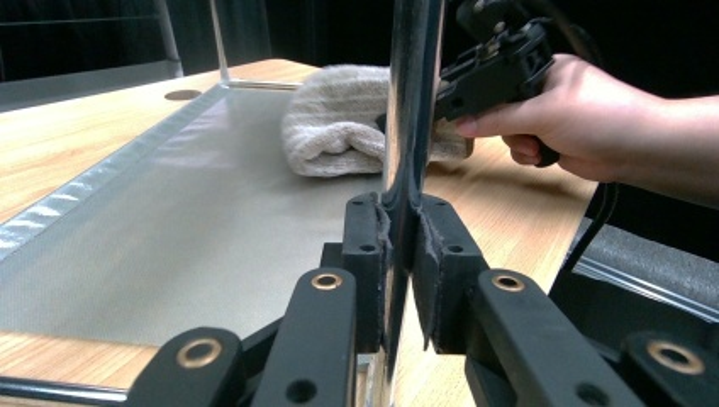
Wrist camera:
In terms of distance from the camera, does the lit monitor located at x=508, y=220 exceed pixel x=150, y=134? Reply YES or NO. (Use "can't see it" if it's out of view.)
can't see it
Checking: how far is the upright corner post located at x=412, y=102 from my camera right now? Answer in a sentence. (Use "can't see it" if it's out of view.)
Its depth is about 82 mm.
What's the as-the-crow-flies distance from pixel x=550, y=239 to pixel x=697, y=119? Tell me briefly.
Roughly 118 mm in a straight line.
